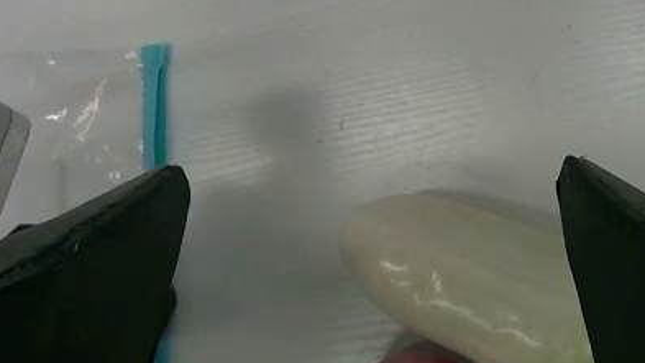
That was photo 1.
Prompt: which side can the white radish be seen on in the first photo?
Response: right

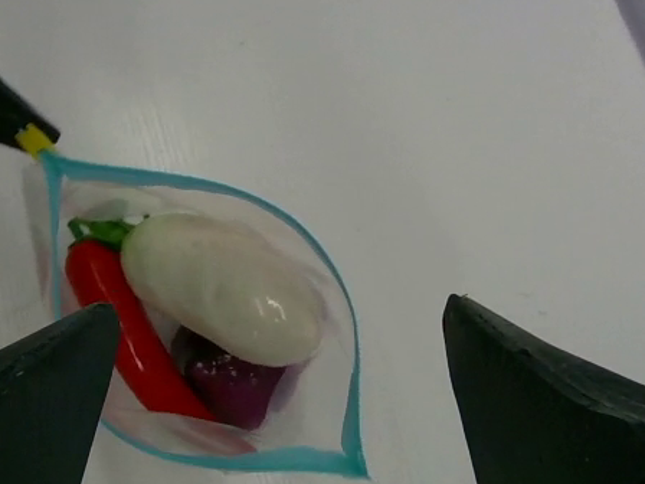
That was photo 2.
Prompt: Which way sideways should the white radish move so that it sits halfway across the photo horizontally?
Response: right

